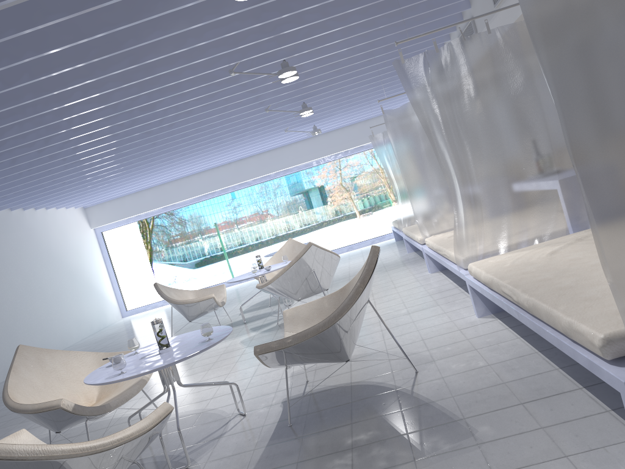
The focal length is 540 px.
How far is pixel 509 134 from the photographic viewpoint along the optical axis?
3.70 metres

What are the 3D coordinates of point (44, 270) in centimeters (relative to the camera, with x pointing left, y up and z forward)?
(462, -62, 934)

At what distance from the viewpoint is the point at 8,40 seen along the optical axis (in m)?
3.37

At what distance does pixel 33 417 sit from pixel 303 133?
794 centimetres

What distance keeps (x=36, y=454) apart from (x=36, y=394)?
1.79m

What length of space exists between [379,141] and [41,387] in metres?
5.92

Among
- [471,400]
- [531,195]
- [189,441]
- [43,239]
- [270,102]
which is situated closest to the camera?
[471,400]

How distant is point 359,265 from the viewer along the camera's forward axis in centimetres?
849

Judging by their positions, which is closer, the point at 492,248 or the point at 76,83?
the point at 492,248

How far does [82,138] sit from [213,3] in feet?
9.71

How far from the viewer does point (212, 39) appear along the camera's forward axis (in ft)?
13.1

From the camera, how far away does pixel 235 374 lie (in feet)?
13.7

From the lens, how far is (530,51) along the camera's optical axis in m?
3.62

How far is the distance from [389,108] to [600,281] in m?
8.58

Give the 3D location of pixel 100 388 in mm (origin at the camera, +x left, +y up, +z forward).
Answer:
(1414, -1023, 3608)

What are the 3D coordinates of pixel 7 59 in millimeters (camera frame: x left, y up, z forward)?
(1905, 1091, 3376)

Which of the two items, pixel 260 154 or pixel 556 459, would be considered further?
pixel 260 154

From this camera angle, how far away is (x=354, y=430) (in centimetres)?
253

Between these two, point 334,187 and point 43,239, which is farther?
point 334,187

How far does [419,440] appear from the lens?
225cm

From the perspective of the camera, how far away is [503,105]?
3698mm

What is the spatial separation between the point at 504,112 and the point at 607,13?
2.25 meters

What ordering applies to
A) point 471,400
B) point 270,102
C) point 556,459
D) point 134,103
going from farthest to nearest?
1. point 270,102
2. point 134,103
3. point 471,400
4. point 556,459
